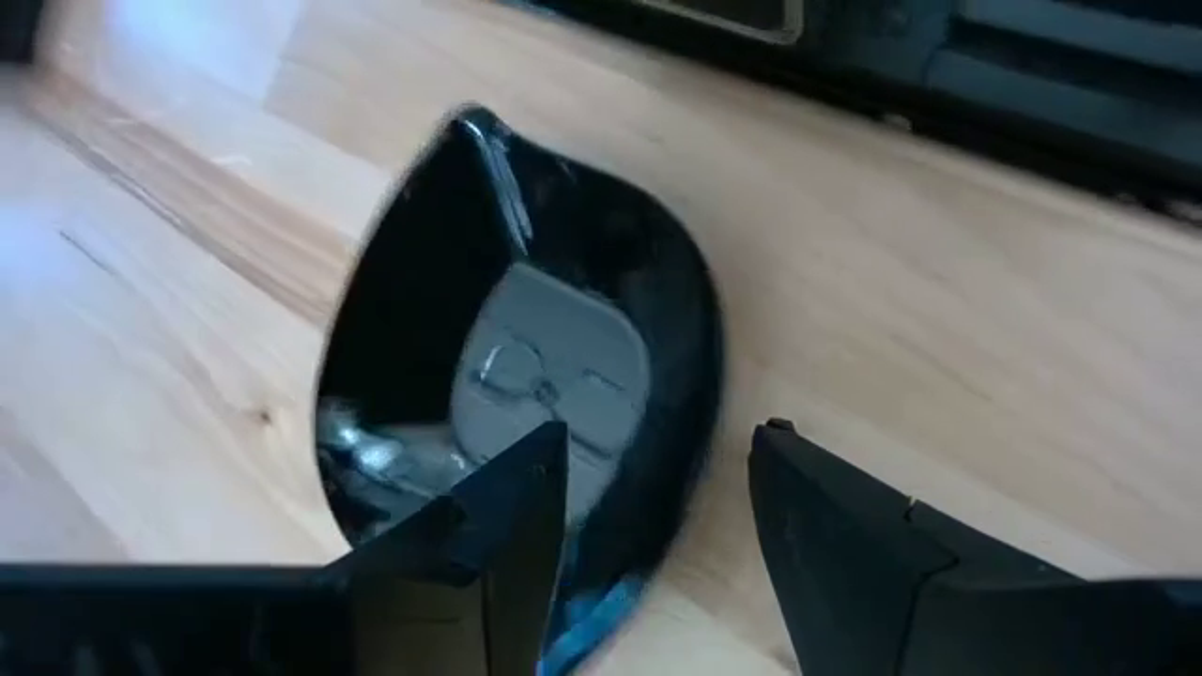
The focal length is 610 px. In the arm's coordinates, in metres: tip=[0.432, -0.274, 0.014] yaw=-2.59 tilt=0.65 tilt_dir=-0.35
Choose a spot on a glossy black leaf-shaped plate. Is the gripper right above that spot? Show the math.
Glossy black leaf-shaped plate: at (517, 378)
Spot straight below the gripper: (662, 450)
Offset right in the picture ≈ -0.029 m
Offset up in the picture ≈ 0.013 m
Picture right, in the arm's axes = (cos(yaw), sin(yaw)) = (cos(-2.59), sin(-2.59)) = (-0.852, -0.524)
Picture up, in the arm's axes = (-sin(yaw), cos(yaw)) = (0.524, -0.852)
Move = offset right × picture right + offset up × picture up = -0.029 × (-0.852, -0.524) + 0.013 × (0.524, -0.852) = (0.032, 0.004) m
Target = tip + move = (0.432, -0.274) + (0.032, 0.004) = (0.464, -0.270) m
Length of the move = √(0.032² + 0.004²) = 0.032 m
Lined up (within 0.02 m)? 0.032 ≥ 0.02, so no
